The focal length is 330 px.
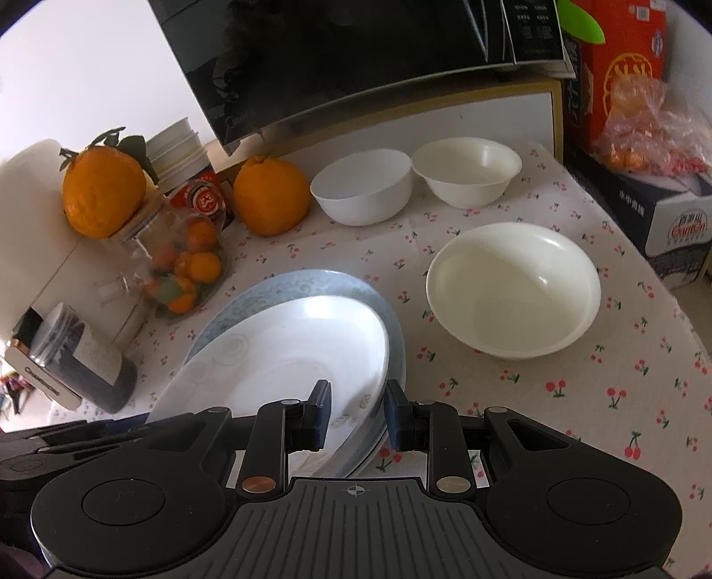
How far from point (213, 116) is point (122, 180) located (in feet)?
0.452

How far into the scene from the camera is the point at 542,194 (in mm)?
299

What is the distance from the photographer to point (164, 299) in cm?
32.7

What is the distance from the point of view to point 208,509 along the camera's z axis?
47 millimetres

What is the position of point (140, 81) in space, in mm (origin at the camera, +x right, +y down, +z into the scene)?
(-339, -354, 345)

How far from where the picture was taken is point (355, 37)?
27.2 centimetres

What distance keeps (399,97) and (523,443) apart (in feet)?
1.445

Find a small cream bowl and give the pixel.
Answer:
[467,176]

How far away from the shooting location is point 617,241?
0.746ft

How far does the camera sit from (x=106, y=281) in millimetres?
293

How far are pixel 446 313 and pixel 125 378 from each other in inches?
13.11

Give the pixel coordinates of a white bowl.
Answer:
(362, 192)

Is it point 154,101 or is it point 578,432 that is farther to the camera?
point 154,101

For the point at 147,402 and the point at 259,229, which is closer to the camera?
the point at 147,402

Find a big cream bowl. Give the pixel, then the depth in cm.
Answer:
(511,294), 23.8 cm

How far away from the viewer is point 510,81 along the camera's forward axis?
0.346 metres

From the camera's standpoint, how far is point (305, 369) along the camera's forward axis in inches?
7.14

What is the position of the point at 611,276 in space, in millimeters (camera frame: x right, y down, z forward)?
(205, -26, 211)

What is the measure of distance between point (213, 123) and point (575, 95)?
2.049 feet

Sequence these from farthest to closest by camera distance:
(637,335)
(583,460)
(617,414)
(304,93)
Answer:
(304,93)
(637,335)
(617,414)
(583,460)
